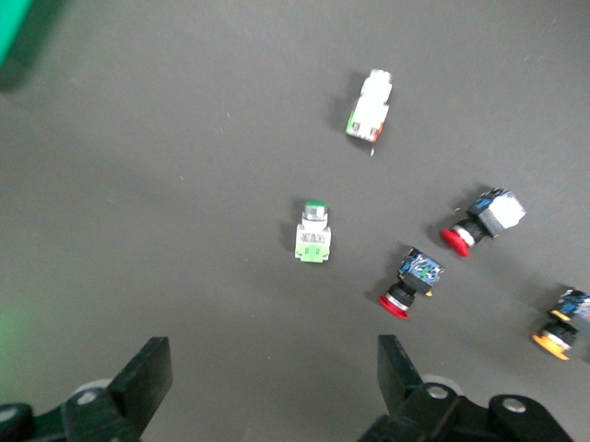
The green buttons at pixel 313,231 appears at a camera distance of 0.38 m.
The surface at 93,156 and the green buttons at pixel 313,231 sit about 0.26 m from each other.
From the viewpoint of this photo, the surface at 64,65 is 0.37 m away.
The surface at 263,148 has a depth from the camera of 0.39 m.
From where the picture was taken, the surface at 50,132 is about 0.38 m away.
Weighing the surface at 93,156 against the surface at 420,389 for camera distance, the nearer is the surface at 420,389.
